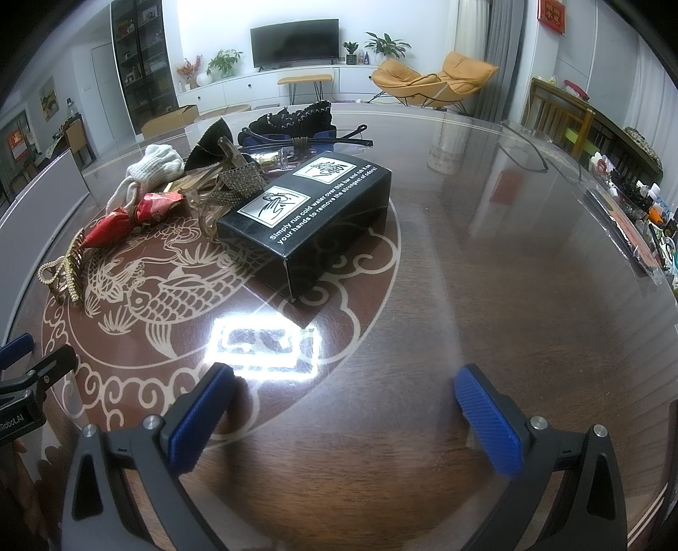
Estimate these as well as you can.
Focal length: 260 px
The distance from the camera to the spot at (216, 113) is 214 cm.
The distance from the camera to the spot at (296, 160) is 23 cm.
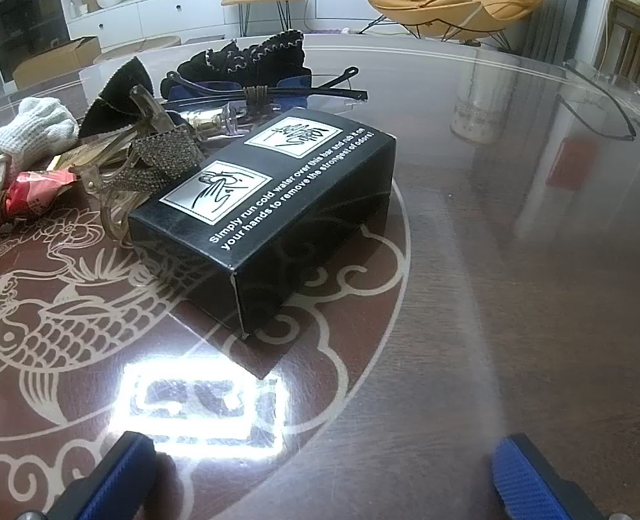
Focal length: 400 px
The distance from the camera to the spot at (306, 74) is 28 cm.
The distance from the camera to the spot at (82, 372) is 14 cm.
